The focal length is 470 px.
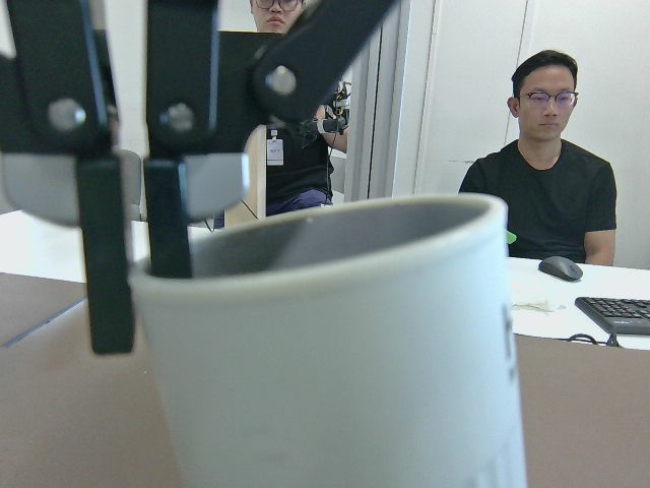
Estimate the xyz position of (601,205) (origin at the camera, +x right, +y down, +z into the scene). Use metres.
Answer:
(0.838, -0.111, 1.427)

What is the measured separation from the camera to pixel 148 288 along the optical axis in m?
0.101

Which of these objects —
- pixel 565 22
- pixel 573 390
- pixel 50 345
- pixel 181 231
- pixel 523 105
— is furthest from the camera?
pixel 565 22

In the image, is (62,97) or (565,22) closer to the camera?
(62,97)

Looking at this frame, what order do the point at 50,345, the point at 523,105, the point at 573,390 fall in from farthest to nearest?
the point at 523,105 → the point at 50,345 → the point at 573,390

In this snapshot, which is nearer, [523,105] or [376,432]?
[376,432]

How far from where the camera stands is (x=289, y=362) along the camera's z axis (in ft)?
0.295

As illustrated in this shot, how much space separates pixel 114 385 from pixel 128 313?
0.432m

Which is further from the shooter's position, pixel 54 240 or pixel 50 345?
pixel 54 240

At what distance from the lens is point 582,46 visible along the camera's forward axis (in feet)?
7.215

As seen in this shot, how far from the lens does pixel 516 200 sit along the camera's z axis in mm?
1499

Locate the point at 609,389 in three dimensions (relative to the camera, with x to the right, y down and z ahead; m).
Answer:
(0.317, 0.165, 0.524)

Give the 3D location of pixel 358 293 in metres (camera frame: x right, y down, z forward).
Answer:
(0.006, 0.010, 0.088)

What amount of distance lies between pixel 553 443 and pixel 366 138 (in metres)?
0.376

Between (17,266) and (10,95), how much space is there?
44.77 inches

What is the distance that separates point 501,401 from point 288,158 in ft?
5.032

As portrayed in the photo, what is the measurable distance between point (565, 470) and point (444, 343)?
1.308 ft

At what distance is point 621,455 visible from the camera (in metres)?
0.424

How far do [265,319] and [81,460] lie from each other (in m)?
0.390

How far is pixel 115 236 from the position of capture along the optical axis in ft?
0.352

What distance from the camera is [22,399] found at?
1.500ft

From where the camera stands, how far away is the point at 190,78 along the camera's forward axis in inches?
3.96

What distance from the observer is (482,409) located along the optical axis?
104mm
